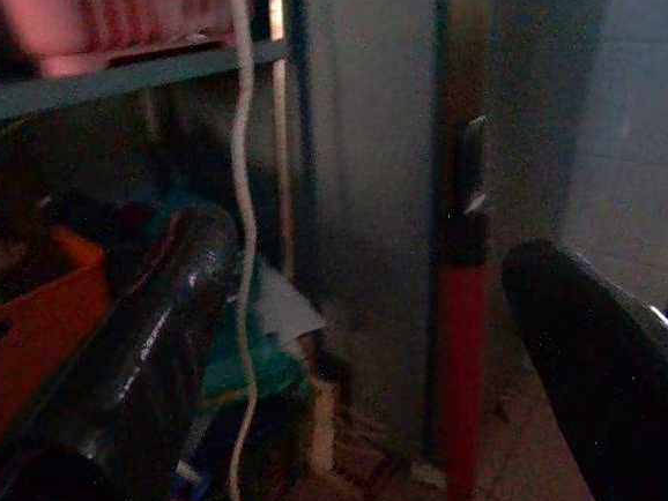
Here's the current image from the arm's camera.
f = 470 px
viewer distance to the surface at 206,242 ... 8.4 centimeters
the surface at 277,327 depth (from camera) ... 63.7 centimeters
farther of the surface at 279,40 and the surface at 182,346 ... the surface at 279,40
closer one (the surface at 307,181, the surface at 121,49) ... the surface at 121,49
